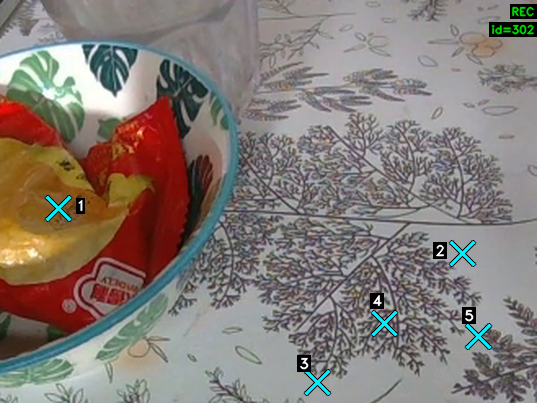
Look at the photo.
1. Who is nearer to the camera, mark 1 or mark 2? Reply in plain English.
Mark 1 is nearer the lens.
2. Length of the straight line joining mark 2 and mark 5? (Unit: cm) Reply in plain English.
~2.9 centimetres
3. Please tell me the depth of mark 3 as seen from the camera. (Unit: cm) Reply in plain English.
Maybe 17.5 centimetres.
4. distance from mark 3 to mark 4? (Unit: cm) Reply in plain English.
Roughly 2.6 centimetres.
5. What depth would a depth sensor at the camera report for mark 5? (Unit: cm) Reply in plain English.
18.0 centimetres from the camera.
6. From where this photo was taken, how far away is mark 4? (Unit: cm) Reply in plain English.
18.5 centimetres or so.
